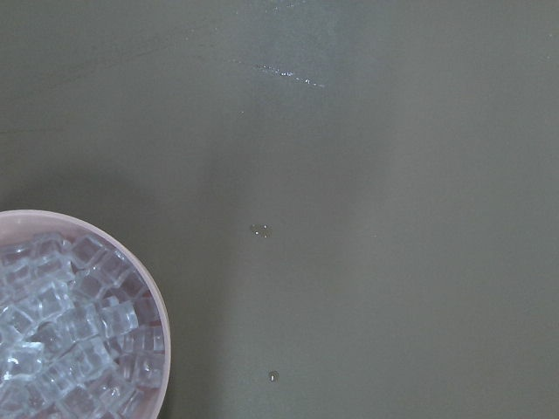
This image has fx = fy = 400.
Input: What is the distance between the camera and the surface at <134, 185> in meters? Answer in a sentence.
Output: By my estimate, the surface at <134, 185> is 0.378 metres from the camera.
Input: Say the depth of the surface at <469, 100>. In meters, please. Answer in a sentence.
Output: From the lens, the surface at <469, 100> is about 0.404 metres away.
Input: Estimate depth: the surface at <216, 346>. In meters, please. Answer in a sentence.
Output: From the lens, the surface at <216, 346> is about 0.370 metres away.
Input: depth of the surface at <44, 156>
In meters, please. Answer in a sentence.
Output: From where the picture was taken, the surface at <44, 156> is about 0.376 metres away.
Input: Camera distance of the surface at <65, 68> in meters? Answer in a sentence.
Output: Measured from the camera, the surface at <65, 68> is 0.384 metres away.
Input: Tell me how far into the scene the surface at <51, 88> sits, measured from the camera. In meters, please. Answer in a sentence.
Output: The surface at <51, 88> is at a depth of 0.382 metres.
